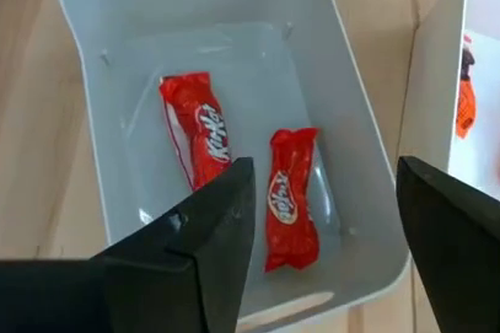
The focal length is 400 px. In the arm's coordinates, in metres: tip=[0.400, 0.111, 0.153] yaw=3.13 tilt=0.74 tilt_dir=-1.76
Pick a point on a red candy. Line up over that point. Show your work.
Red candy: at (291, 234)
Going straight down, the gripper lands at: (278, 225)
Error right in the picture ≈ 0.008 m
Error up in the picture ≈ -0.005 m
Picture right, in the arm's axes = (cos(yaw), sin(yaw)) = (cos(3.13), sin(3.13)) = (-1.000, 0.012)
Picture up, in the arm's axes = (-sin(yaw), cos(yaw)) = (-0.012, -1.000)
Move = error right · picture right + error up · picture up = 0.008 · (-1.000, 0.012) + (-0.005) · (-0.012, -1.000) = (-0.008, 0.005) m
New position = tip + move = (0.400, 0.111) + (-0.008, 0.005) = (0.392, 0.116) m
Distance to move = √((-0.008)² + 0.005²) = 0.009 m
Lined up before the move (within 0.02 m)? 0.009 < 0.02, so yes
